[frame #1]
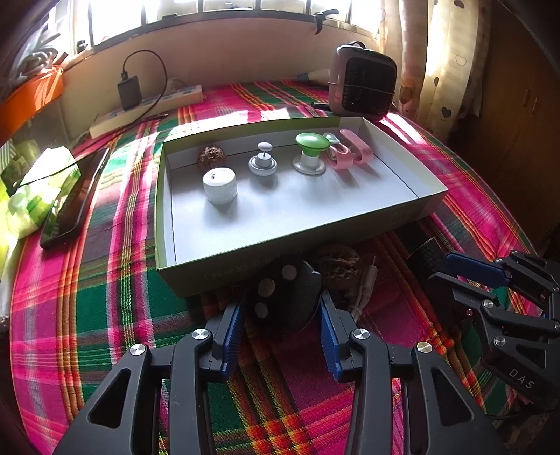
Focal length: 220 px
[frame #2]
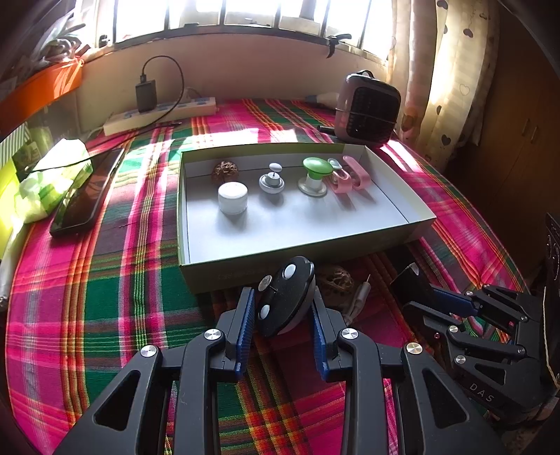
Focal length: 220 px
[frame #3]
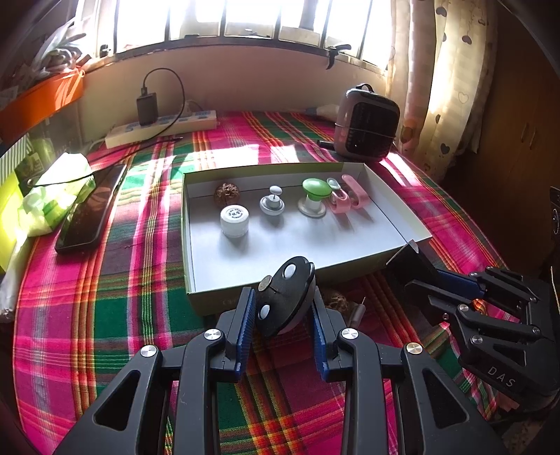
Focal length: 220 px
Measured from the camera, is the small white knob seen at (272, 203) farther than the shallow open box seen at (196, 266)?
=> yes
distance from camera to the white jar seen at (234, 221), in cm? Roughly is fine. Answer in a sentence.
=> The estimated depth of the white jar seen at (234, 221) from the camera is 19 centimeters.
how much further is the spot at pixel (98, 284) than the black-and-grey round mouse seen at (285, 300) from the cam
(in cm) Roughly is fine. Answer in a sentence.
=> The spot at pixel (98, 284) is more remote from the camera than the black-and-grey round mouse seen at (285, 300) by 4 centimeters.
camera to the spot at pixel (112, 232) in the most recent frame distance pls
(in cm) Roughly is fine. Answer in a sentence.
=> Seen from the camera, the spot at pixel (112, 232) in the most recent frame lies at a depth of 19 centimeters.
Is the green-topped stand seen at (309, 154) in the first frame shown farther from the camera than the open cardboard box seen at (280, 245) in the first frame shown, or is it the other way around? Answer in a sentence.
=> Of the green-topped stand seen at (309, 154) in the first frame shown and the open cardboard box seen at (280, 245) in the first frame shown, the one with the larger depth is the green-topped stand.
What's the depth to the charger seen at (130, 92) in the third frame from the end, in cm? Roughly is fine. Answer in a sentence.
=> Looking through the camera, the charger seen at (130, 92) in the third frame from the end is about 28 centimeters away.
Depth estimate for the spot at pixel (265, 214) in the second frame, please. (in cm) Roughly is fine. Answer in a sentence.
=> The image puts the spot at pixel (265, 214) in the second frame at a depth of 20 centimeters.
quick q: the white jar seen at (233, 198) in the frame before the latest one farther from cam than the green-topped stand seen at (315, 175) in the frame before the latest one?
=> no
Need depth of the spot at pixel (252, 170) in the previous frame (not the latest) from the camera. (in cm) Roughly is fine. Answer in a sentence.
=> The distance from the camera to the spot at pixel (252, 170) in the previous frame (not the latest) comes out to 25 centimeters.
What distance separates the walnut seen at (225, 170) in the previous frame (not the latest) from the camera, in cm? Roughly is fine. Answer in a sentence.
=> The depth of the walnut seen at (225, 170) in the previous frame (not the latest) is 20 centimeters.
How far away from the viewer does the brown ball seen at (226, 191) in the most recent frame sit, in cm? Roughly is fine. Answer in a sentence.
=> The z-distance from the camera to the brown ball seen at (226, 191) in the most recent frame is 21 centimeters.
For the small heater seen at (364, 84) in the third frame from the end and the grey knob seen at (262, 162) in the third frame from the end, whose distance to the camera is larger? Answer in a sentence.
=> Of the two, the small heater seen at (364, 84) in the third frame from the end and the grey knob seen at (262, 162) in the third frame from the end, the farther is the small heater.
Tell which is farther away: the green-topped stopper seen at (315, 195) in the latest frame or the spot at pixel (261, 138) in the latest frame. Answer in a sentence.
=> Comparing the spot at pixel (261, 138) in the latest frame and the green-topped stopper seen at (315, 195) in the latest frame, the more distant object is the spot at pixel (261, 138) in the latest frame.
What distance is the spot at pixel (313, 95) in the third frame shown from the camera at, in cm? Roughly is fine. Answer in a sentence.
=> The spot at pixel (313, 95) in the third frame shown sits 52 centimeters from the camera.
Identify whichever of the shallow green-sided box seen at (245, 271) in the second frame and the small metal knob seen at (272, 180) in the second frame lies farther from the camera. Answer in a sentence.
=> Of the shallow green-sided box seen at (245, 271) in the second frame and the small metal knob seen at (272, 180) in the second frame, the more distant from the viewpoint is the small metal knob.
